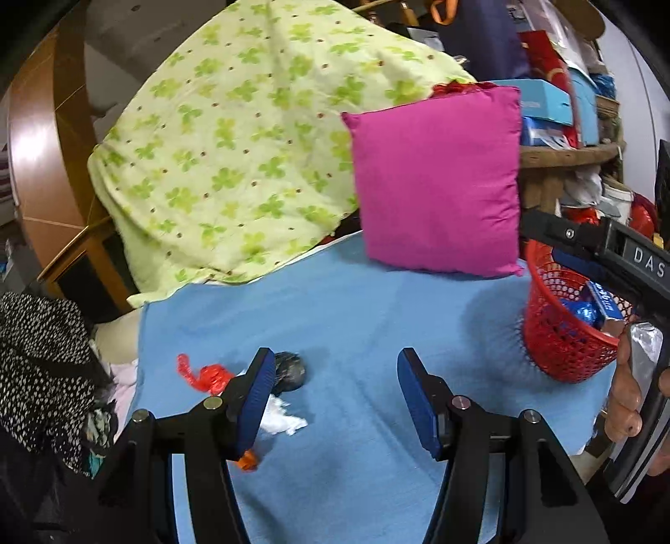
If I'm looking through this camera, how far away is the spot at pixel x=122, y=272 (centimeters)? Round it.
I'd estimate 83 cm.
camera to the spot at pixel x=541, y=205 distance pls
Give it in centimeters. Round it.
Approximately 47 cm.
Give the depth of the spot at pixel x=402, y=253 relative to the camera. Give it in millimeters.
I'd estimate 525 mm.
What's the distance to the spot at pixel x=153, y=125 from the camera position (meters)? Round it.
Depth: 0.72 m.
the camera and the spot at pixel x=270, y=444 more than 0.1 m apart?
Yes
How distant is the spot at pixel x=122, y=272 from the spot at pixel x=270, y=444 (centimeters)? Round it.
About 101 cm apart.
